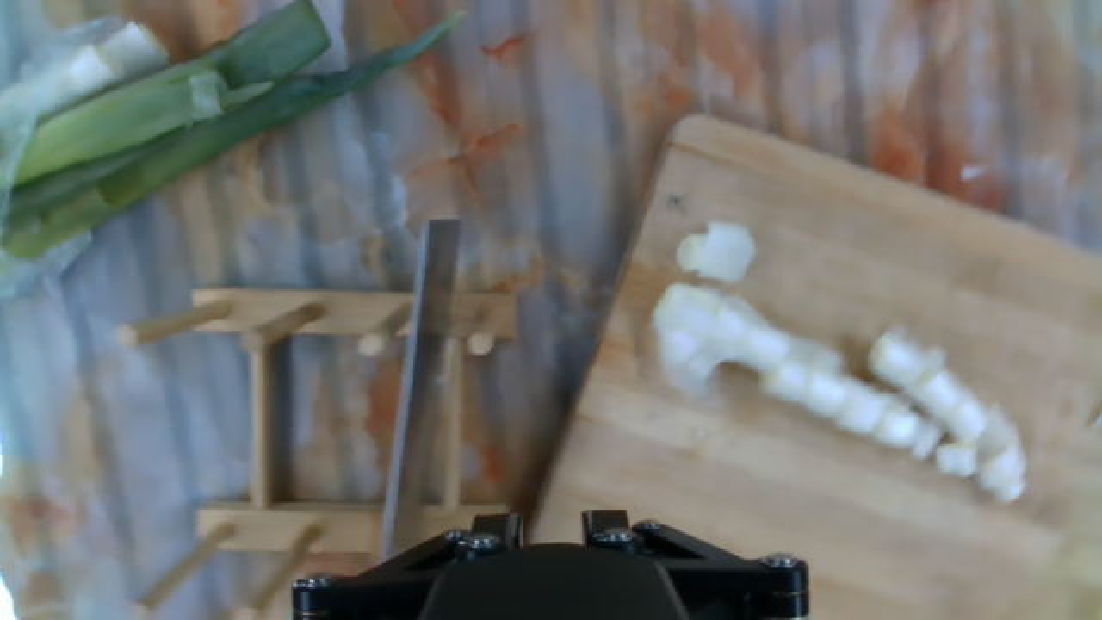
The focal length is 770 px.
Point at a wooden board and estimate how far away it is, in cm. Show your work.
Position in the image: (882, 257)
Endpoints: (608, 323), (1067, 476)
Span in the image = √((1067 − 608)² + (476 − 323)²) = 484 px
Real span ≈ 25.6 cm
Depth = focal length × real span ÷ span in the image = 770 × 25.6 ÷ 484 = 40.7 cm
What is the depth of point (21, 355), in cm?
39.6
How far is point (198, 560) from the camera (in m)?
0.376
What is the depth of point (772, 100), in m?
0.392
